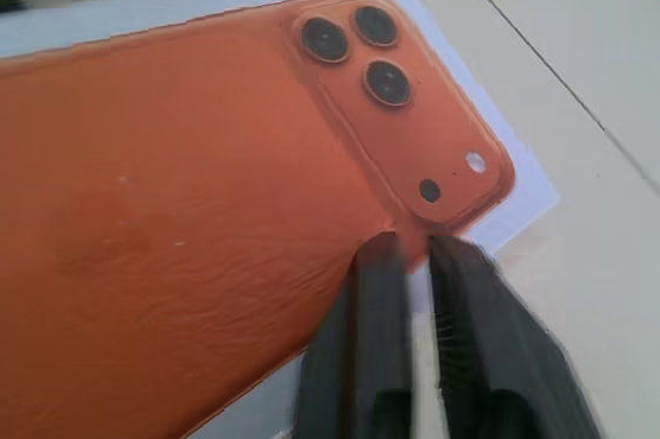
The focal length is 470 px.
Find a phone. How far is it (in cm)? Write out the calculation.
Pixel: (198, 176)
Opposite edges: (49, 51), (282, 364)
Size in pixels = √((282 − 49)² + (364 − 51)²) = 390 px
Real size ≈ 7.6 cm
Distance from the camera = focal length × real size ÷ size in pixels = 470 × 7.6 ÷ 390 = 9.2 cm
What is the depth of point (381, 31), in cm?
13.0
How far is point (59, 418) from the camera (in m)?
0.072
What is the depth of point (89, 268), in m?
0.080
